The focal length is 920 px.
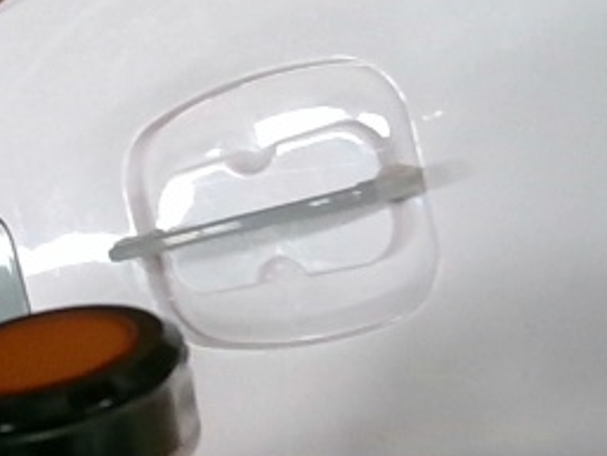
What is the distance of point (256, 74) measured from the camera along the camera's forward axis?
1.099ft

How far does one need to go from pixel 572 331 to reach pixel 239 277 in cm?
12.5

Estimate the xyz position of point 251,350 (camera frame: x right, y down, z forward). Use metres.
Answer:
(-0.021, 0.049, 0.360)

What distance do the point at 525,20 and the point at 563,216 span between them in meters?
0.060

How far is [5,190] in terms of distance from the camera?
40.9 centimetres

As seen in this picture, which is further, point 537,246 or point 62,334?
point 537,246

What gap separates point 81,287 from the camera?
0.397 m

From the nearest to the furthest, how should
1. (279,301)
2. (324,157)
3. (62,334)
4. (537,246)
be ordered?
(62,334)
(537,246)
(324,157)
(279,301)

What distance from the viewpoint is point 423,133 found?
0.306 meters

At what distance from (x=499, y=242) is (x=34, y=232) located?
0.691 ft

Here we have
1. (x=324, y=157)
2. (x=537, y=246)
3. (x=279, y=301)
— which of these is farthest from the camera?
(x=279, y=301)

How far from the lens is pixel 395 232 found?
0.319m

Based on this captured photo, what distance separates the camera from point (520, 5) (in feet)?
0.930

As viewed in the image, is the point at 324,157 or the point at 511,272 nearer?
the point at 511,272

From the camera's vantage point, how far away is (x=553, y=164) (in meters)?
0.288

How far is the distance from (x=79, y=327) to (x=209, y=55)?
223mm

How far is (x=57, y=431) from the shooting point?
0.107 meters

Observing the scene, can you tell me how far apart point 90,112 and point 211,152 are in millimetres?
62

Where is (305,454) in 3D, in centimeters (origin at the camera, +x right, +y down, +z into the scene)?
(0.0, 8.9, 35.9)

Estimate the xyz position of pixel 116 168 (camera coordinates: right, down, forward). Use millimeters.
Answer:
(-78, -24, 375)

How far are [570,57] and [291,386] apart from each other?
15.7cm

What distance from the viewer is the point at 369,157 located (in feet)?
1.043

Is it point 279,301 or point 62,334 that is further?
point 279,301
